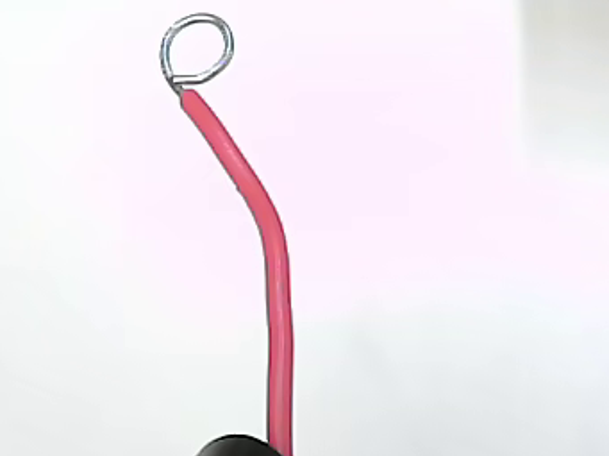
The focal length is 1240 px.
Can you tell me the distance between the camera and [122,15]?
34.0cm

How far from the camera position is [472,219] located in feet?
0.971

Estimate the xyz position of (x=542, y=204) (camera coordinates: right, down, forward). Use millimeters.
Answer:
(57, -6, 296)

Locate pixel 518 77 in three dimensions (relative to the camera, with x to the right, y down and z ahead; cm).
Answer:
(5.5, -3.9, 31.4)

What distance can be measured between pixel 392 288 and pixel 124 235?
6.9 centimetres

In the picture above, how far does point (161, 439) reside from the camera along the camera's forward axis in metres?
0.279

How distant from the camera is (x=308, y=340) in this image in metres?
0.286

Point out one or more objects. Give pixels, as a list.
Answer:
- tiny silver ring terminal [195, 50]
- thin red insulated wire [275, 283]

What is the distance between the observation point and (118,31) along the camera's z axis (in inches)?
13.28

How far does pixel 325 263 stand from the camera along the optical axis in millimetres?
295

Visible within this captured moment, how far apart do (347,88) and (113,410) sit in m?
0.103

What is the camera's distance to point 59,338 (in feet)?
0.963

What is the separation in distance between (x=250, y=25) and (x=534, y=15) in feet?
0.252

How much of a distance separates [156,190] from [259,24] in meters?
0.056

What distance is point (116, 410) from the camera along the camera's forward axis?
0.283 m
